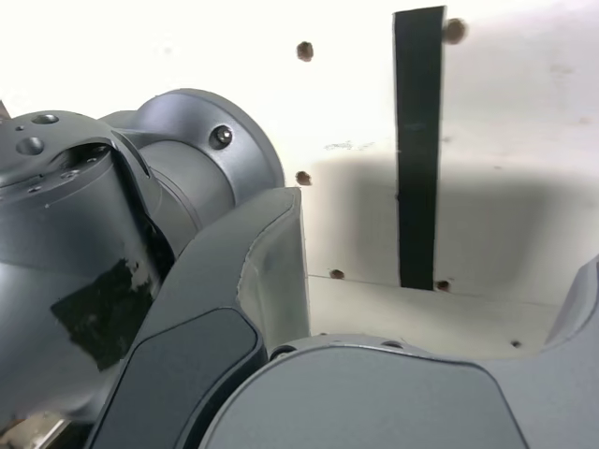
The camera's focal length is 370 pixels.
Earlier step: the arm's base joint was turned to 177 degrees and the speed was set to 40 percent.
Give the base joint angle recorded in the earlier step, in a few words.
177 degrees
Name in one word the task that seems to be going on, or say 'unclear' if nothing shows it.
Unclear
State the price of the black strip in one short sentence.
I can't tell its price from the photo.
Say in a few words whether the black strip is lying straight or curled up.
Lying straight
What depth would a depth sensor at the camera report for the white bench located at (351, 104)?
176 millimeters
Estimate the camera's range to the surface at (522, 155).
162 millimeters
